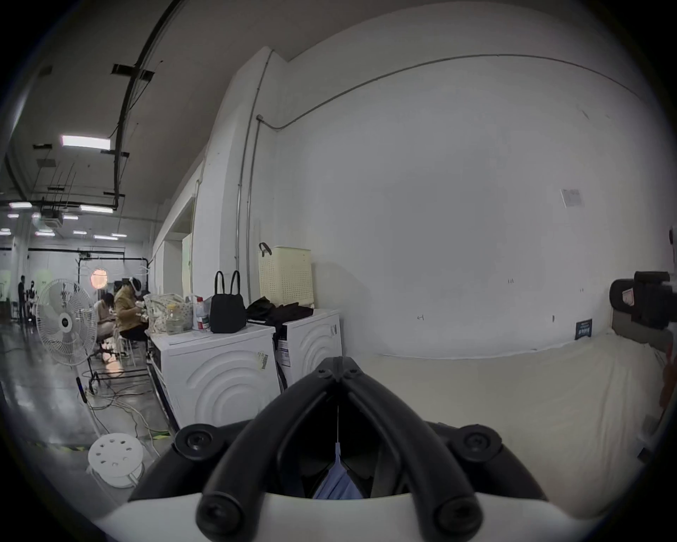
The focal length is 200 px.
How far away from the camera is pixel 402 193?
1385mm

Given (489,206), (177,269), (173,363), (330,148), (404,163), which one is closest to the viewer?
(173,363)

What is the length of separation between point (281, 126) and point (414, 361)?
121.96 inches

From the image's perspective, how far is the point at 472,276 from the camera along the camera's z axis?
111.9 centimetres

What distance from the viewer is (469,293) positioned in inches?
44.37

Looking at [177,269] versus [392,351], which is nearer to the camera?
[392,351]

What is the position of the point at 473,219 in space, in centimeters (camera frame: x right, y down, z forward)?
(89.6, -35.0, 111.0)

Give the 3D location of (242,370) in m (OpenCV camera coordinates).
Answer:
(-0.431, 0.442, 0.765)

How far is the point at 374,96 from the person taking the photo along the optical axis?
1489 millimetres

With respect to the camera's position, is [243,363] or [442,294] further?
[442,294]

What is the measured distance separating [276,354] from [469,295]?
1.259m

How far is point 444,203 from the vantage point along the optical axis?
1.216 m

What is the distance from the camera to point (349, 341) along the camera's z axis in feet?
5.281

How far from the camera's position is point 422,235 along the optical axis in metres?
1.308

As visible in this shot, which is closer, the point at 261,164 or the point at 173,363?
the point at 173,363

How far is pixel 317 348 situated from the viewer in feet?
4.037

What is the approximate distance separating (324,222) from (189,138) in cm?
345.2

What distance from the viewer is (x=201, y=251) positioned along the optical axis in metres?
1.809

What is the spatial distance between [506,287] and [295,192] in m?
2.063

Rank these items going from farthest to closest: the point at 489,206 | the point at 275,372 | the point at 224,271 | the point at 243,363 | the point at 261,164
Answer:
the point at 261,164 > the point at 224,271 > the point at 489,206 > the point at 275,372 > the point at 243,363

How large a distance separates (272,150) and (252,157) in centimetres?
37.4

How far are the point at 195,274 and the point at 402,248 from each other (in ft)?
7.004

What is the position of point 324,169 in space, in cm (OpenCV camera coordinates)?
(-14.2, -99.8, 179.2)
